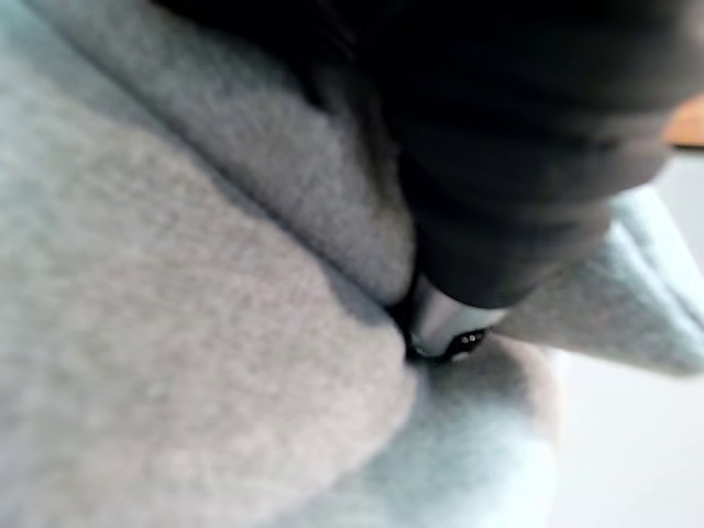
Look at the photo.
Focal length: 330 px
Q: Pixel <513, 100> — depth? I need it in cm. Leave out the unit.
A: 4.8
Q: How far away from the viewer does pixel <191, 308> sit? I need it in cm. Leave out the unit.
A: 6.0
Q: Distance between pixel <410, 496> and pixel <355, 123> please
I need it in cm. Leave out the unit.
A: 8.0
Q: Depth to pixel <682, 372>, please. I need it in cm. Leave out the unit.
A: 7.2
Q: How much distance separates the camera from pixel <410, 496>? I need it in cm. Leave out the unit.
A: 7.3
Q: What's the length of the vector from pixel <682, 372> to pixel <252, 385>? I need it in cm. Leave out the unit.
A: 9.0
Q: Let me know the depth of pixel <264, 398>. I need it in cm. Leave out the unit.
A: 6.5
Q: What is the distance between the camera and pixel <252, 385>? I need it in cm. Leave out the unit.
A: 6.4
